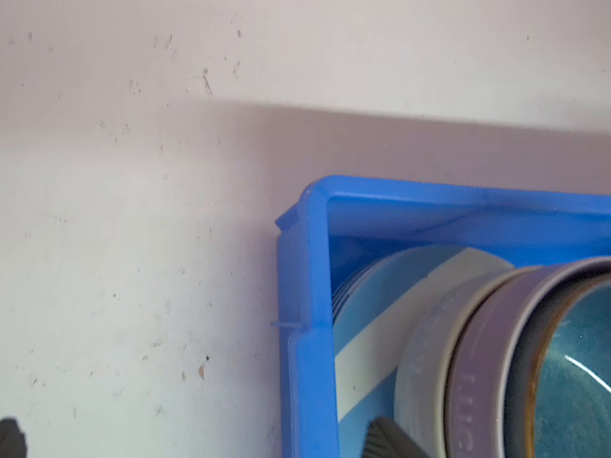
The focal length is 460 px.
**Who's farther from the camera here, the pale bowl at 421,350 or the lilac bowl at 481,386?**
Probably the pale bowl.

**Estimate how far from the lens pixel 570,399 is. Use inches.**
It's 11 in away.

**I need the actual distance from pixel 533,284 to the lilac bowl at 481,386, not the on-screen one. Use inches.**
I'd say 2 in.

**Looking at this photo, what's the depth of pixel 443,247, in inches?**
The depth is 13 in.

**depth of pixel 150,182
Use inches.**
Maybe 12 in.

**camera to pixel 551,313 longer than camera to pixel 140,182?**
no

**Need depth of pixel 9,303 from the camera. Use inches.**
It's roughly 11 in from the lens.

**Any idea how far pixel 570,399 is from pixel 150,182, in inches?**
Close to 11 in.

